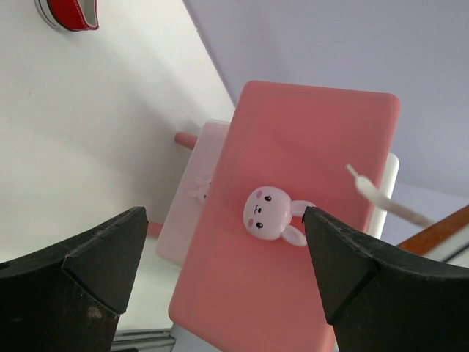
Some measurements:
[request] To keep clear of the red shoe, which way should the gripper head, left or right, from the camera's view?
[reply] Right.
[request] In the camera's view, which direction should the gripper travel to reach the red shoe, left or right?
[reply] Left.
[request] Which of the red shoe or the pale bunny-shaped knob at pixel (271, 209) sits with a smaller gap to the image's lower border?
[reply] The pale bunny-shaped knob.
